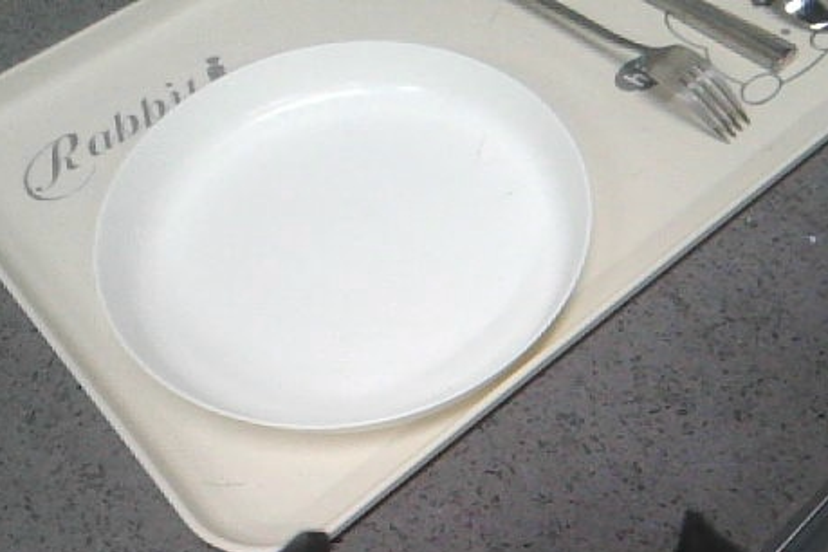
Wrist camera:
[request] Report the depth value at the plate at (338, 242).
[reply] 13.7 inches.
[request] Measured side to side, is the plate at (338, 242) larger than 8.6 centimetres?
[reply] Yes.
